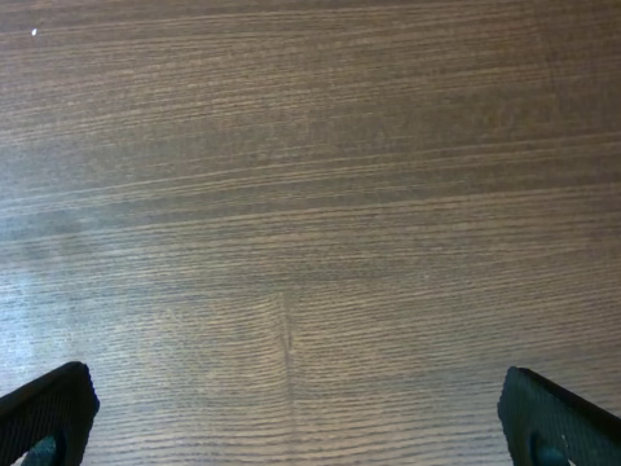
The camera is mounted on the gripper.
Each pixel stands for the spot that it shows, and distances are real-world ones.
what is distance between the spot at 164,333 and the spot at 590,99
They're about 27.5 centimetres apart.
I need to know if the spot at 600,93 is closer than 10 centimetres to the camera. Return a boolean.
false
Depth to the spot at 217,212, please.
It's roughly 23.4 centimetres from the lens.
